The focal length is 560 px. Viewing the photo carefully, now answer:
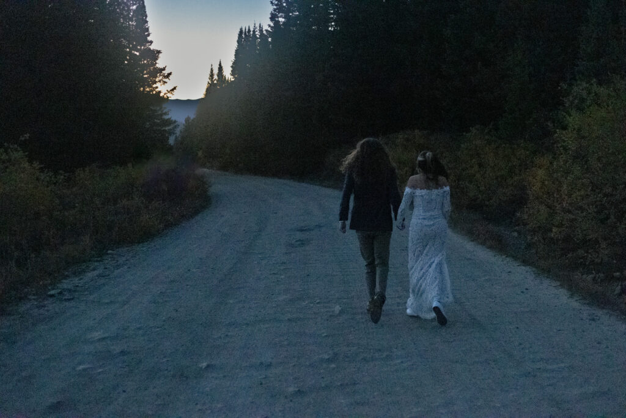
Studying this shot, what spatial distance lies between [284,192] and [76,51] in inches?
423

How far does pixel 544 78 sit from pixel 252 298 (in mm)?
20332

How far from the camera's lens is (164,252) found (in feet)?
36.5

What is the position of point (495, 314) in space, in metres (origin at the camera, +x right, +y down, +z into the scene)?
(2.06, 1.20, 6.35)

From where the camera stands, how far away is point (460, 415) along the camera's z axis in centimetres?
392

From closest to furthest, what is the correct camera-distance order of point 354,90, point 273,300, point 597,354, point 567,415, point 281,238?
point 567,415, point 597,354, point 273,300, point 281,238, point 354,90

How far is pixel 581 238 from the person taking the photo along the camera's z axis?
8906 mm

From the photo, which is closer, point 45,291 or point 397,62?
point 45,291

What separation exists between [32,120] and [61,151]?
6.81 feet

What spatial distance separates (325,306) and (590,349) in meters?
2.92

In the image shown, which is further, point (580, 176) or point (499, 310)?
point (580, 176)

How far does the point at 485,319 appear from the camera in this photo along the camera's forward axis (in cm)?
618

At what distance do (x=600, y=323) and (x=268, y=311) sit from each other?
12.0 feet

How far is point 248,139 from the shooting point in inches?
1972

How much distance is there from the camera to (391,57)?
37.9 m

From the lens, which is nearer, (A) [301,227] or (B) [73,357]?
(B) [73,357]

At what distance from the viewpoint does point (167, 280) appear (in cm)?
852

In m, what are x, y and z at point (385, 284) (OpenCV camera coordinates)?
(0.82, 0.85, 6.32)

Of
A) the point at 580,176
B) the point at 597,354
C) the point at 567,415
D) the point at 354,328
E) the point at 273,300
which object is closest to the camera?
the point at 567,415

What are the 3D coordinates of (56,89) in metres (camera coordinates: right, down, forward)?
(-10.33, -4.80, 22.62)

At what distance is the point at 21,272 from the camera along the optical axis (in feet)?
28.4

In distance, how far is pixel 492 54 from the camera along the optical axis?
30312mm

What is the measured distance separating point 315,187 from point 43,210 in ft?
61.6
